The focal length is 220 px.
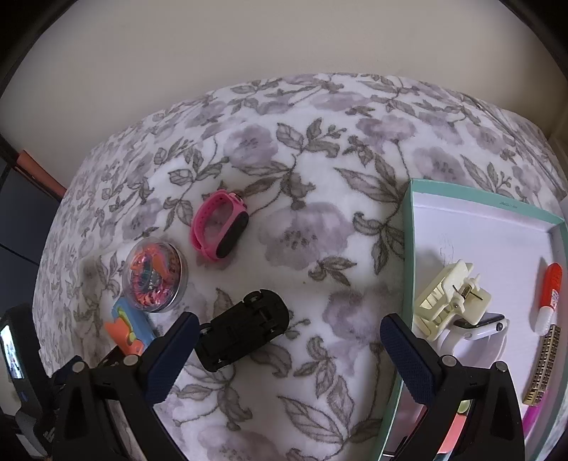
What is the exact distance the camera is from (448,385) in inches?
1.87

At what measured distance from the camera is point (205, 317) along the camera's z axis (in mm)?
170

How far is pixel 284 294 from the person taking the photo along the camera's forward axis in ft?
0.534

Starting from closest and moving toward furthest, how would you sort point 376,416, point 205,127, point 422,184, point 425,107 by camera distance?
point 376,416
point 422,184
point 425,107
point 205,127

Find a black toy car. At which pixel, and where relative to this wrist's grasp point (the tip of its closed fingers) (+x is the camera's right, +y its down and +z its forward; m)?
(245, 328), offset (-0.029, 0.015, 0.006)

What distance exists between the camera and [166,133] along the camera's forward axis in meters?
0.301

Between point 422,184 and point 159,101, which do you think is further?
point 159,101

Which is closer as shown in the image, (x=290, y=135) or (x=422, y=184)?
(x=422, y=184)

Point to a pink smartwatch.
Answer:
(219,234)

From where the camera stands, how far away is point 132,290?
0.168 metres

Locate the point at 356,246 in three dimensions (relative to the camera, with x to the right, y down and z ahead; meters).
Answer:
(0.053, -0.003, 0.163)

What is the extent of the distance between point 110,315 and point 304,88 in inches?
15.98

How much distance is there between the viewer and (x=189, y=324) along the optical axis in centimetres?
9.6

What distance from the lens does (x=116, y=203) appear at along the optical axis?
26.8 centimetres

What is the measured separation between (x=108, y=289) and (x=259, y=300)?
224 mm

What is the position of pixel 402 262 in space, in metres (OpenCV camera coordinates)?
(0.087, 0.010, 0.151)

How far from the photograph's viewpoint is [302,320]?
0.153 meters

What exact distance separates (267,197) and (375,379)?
0.176 m

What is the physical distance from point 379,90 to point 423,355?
31.9cm
